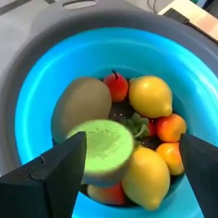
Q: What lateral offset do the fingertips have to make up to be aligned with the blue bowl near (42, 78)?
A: 7.2 centimetres to the left
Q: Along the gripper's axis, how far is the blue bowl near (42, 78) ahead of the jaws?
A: 6.8 centimetres
